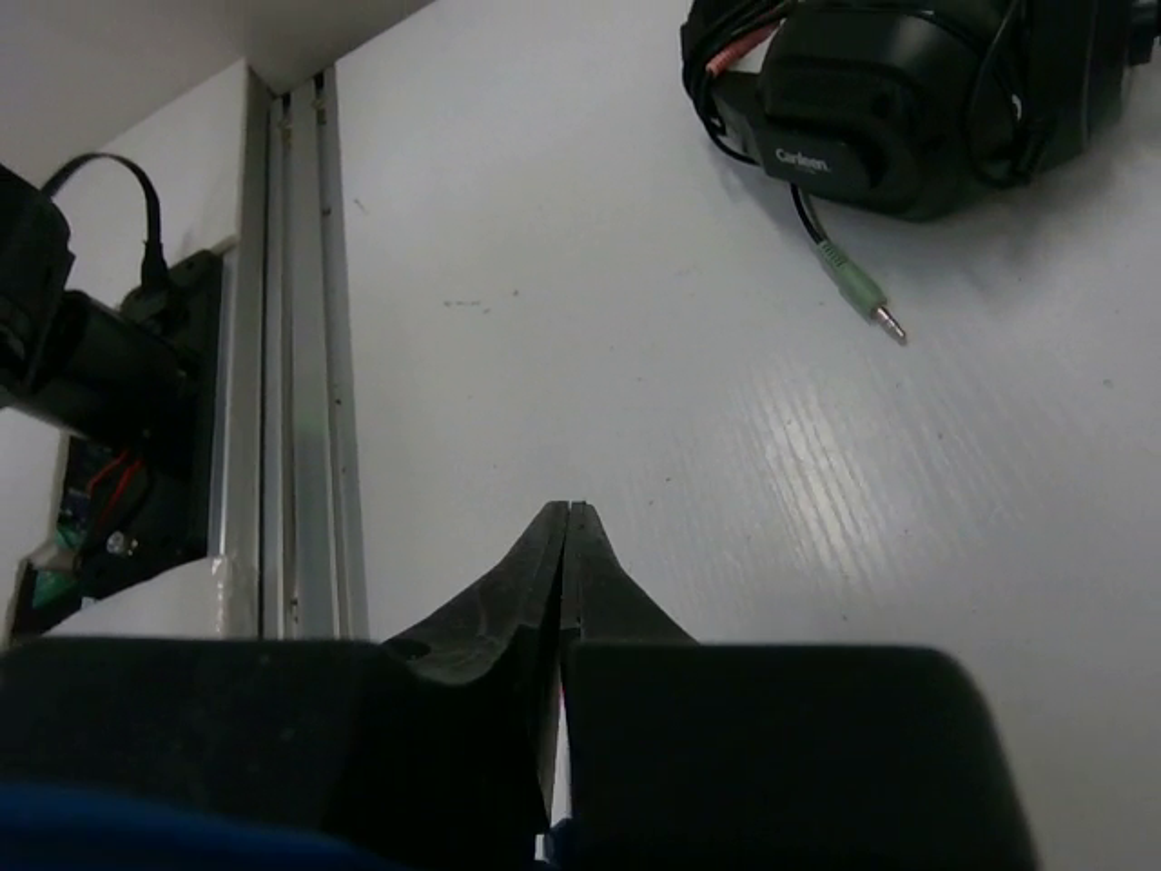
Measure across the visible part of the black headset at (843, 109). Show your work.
Physical size ≈ 13.8 cm
Opposite edges: (695, 109), (1120, 109)
Size in the image = 1120 - 695 = 425 px
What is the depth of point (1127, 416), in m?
0.201
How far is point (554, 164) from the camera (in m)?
0.345
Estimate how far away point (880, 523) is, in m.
0.215
